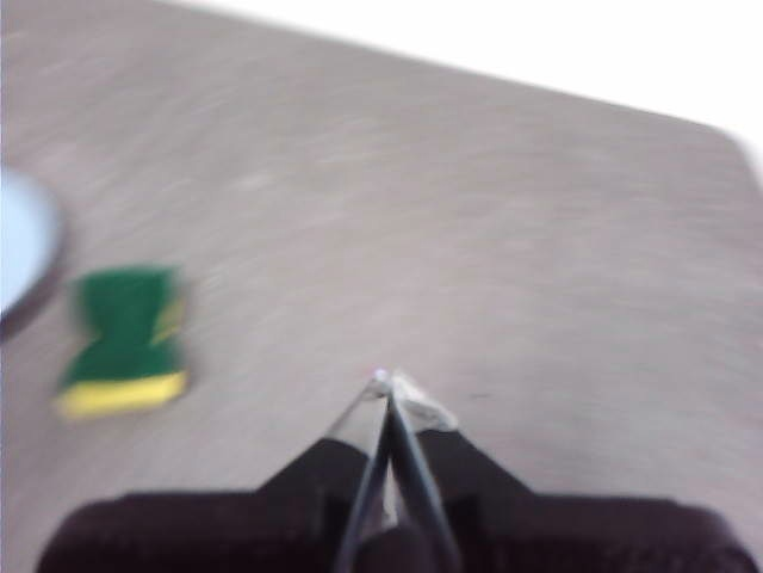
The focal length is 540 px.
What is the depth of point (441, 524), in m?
0.07
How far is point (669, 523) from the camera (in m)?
0.06
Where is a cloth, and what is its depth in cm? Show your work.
Pixel: (125, 338)
Edges: (114, 268), (124, 411)
Apparent size = sqrt((124 - 114)^2 + (411 - 268)^2) = 143 px
Actual size: about 10.3 cm
Depth = focal length * actual size / apparent size = 540 * 10.3 / 143 = 38.9 cm
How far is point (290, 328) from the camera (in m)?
0.43
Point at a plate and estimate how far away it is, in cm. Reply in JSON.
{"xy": [22, 251], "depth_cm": 41.6}
